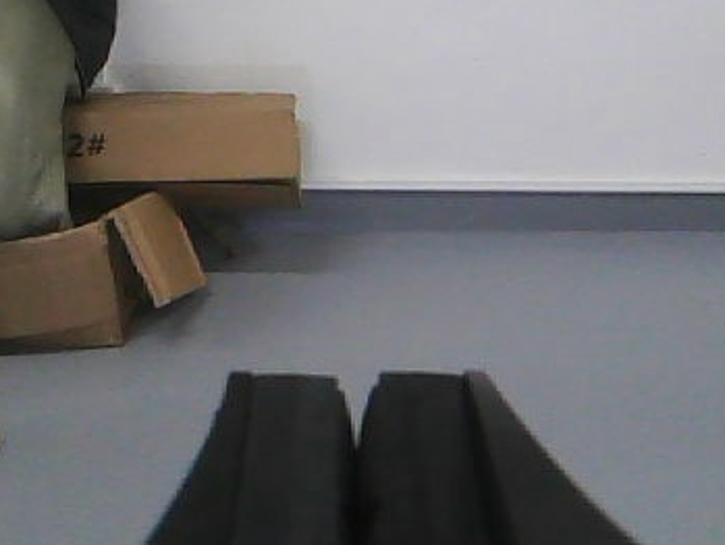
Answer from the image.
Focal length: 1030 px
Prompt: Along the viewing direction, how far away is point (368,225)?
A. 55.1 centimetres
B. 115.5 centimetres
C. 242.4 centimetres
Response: C

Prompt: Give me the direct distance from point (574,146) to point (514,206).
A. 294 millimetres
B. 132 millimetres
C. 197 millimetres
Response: C

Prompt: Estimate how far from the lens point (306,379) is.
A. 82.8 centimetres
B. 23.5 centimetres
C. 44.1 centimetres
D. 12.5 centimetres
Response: D

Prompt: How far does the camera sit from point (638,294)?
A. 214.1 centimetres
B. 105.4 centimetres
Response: A

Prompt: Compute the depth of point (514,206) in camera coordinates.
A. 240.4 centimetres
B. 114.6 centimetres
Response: A

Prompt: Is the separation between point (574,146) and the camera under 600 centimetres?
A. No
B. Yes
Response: B

